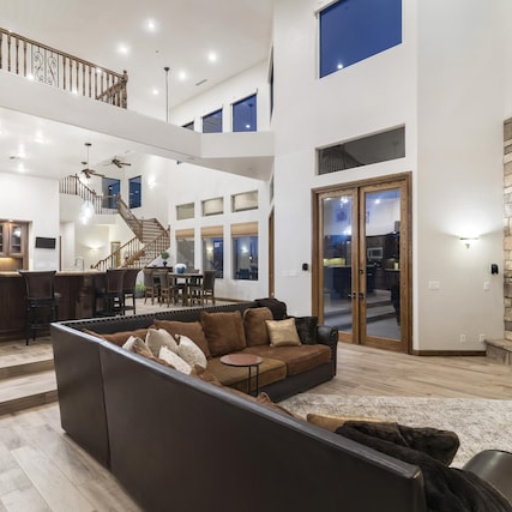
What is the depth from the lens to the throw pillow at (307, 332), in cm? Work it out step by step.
Edges: (306, 316), (306, 344)
Physical span across the view ≈ 35.3 cm
Span in the image = 344 − 316 = 28 px
Focal length ≈ 370 px
Depth = focal length × physical span / span in the image = 370 × 35.3 / 28 = 466.5 cm
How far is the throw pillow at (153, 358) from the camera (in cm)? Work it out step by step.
Edges: (135, 351), (174, 368)
Physical span across the view ≈ 30.1 cm
Span in the image = √((174 − 135)² + (368 − 351)²) = 43 px
Depth = focal length × physical span / span in the image = 370 × 30.1 / 43 = 259.0 cm
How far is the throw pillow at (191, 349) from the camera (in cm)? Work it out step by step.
Edges: (176, 336), (207, 364)
Physical span across the view ≈ 37.4 cm
Span in the image = √((207 − 176)² + (364 − 336)²) = 42 px
Depth = focal length × physical span / span in the image = 370 × 37.4 / 42 = 329.5 cm
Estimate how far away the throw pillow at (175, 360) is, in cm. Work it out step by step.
Edges: (159, 350), (192, 372)
Physical span across the view ≈ 30.6 cm
Span in the image = √((192 − 159)² + (372 − 350)²) = 40 px
Depth = focal length × physical span / span in the image = 370 × 30.6 / 40 = 283.1 cm
